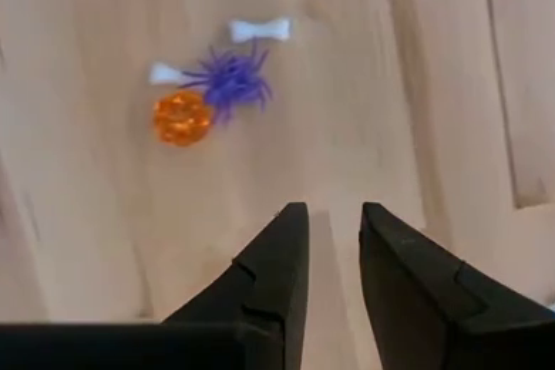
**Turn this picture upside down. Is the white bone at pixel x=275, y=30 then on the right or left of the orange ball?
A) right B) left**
B

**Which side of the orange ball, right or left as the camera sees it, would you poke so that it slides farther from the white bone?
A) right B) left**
A

